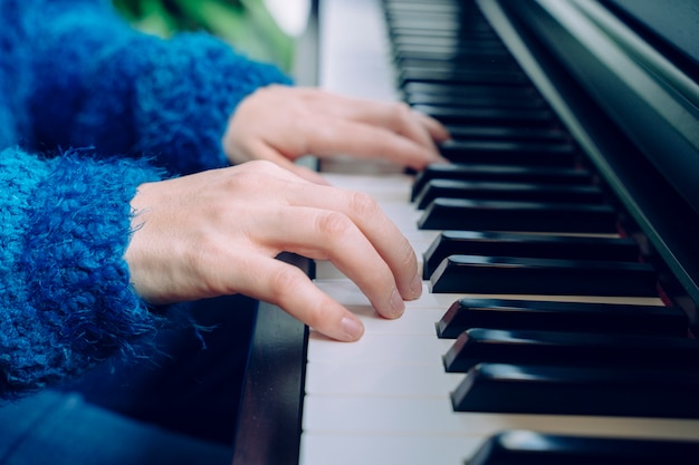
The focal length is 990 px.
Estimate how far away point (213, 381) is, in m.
0.474
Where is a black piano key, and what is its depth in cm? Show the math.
Position in the image: (562, 318)
Endpoints: (443, 316), (687, 320)
Size in pixels = sqrt((687 - 443)^2 + (320 - 316)^2) = 244 px
Real size: about 8.9 cm
Distance from the camera = focal length * real size / size in pixels = 990 * 8.9 / 244 = 36.1 cm
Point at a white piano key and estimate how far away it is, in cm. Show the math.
Position in the image: (380, 379)
Endpoints: (307, 378), (460, 380)
Size in pixels = sqrt((460 - 307)^2 + (380 - 378)^2) = 153 px
Real size: about 5.3 cm
Distance from the camera = focal length * real size / size in pixels = 990 * 5.3 / 153 = 34.3 cm
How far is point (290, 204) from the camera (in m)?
0.382
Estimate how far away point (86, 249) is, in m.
0.364
